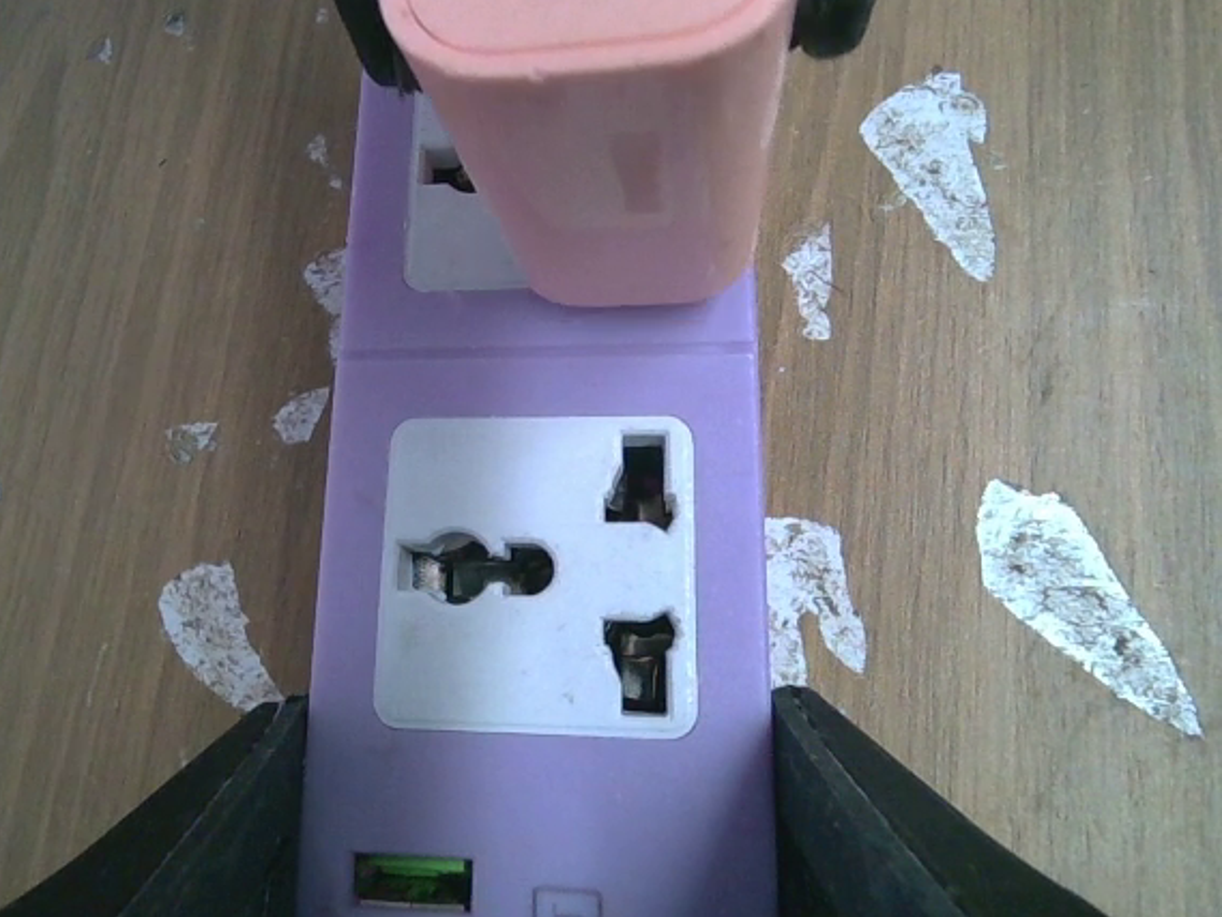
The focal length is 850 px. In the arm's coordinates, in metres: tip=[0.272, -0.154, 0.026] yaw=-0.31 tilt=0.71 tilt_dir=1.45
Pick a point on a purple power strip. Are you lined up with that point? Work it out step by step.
Purple power strip: at (613, 847)
Where the gripper would land if lowered straight down: (538, 751)
Error right in the image ≈ 0.009 m
Error up in the image ≈ -0.008 m
Image right, in the arm's axes = (cos(yaw), sin(yaw)) = (cos(-0.31), sin(-0.31)) = (0.952, -0.305)
Image up, in the arm's axes = (-sin(yaw), cos(yaw)) = (0.305, 0.952)
Move = error right * image right + error up * image up = 0.009 * (0.952, -0.305) + (-0.008) * (0.305, 0.952) = (0.006, -0.010) m
New position = tip + move = (0.272, -0.154) + (0.006, -0.010) = (0.278, -0.164) m
Distance to move = sqrt(0.006^2 + (-0.010)^2) = 0.012 m
Lined up (within 0.02 m)? 0.012 < 0.02, so yes
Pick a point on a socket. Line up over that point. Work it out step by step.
Socket: at (537, 613)
Where the gripper would land if lowered straight down: (538, 751)
Error right in the image ≈ 0.002 m
Error up in the image ≈ 0.014 m
Image right, in the arm's axes = (cos(yaw), sin(yaw)) = (cos(-0.31), sin(-0.31)) = (0.952, -0.305)
Image up, in the arm's axes = (-sin(yaw), cos(yaw)) = (0.305, 0.952)
Move = error right * image right + error up * image up = 0.002 * (0.952, -0.305) + 0.014 * (0.305, 0.952) = (0.006, 0.013) m
New position = tip + move = (0.272, -0.154) + (0.006, 0.013) = (0.278, -0.141) m
Distance to move = sqrt(0.006^2 + 0.013^2) = 0.014 m
Lined up to begin with (within 0.02 m)? 0.014 < 0.02, so yes
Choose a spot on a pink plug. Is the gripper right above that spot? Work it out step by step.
Pink plug: at (600, 63)
Where the gripper would land if lowered straight down: (538, 751)
Error right in the image ≈ 0.014 m
Error up in the image ≈ 0.046 m
Image right, in the arm's axes = (cos(yaw), sin(yaw)) = (cos(-0.31), sin(-0.31)) = (0.952, -0.305)
Image up, in the arm's axes = (-sin(yaw), cos(yaw)) = (0.305, 0.952)
Move = error right * image right + error up * image up = 0.014 * (0.952, -0.305) + 0.046 * (0.305, 0.952) = (0.027, 0.040) m
New position = tip + move = (0.272, -0.154) + (0.027, 0.040) = (0.299, -0.114) m
Distance to move = sqrt(0.027^2 + 0.040^2) = 0.048 m
Lined up (within 0.02 m)? 0.048 >= 0.02, so no
